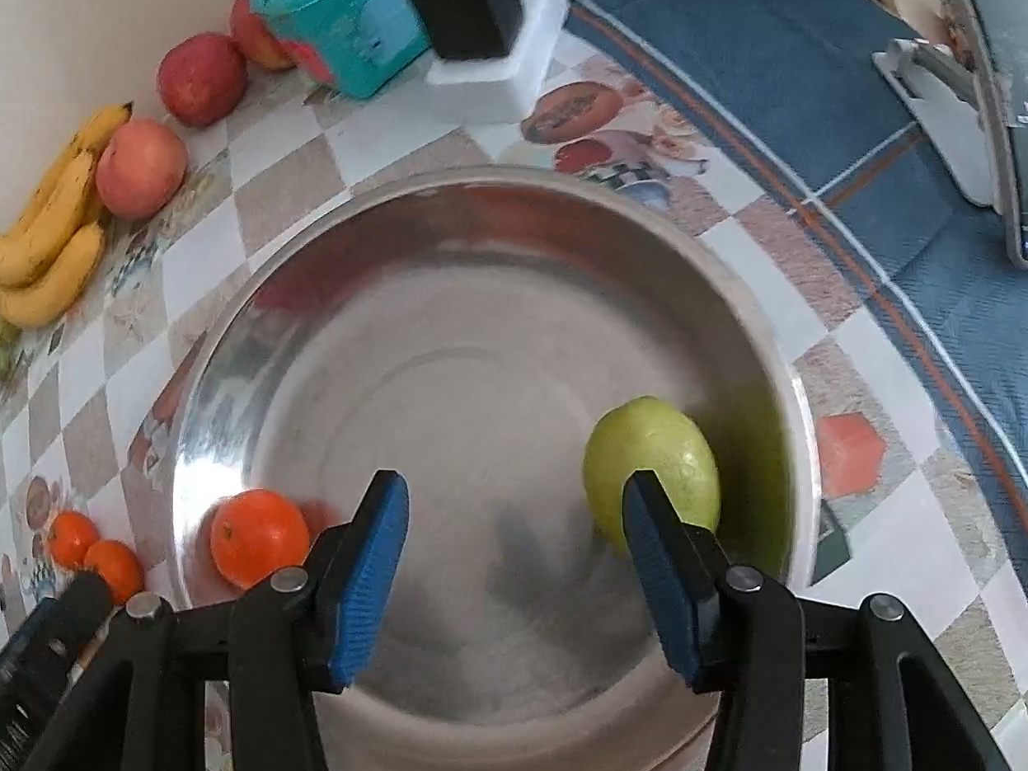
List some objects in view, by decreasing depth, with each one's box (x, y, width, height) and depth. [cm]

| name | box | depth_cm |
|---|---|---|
| red peach | [157, 32, 89, 96] | 27.2 |
| red peach | [96, 119, 92, 101] | 25.1 |
| green fruit | [582, 396, 139, 152] | 13.9 |

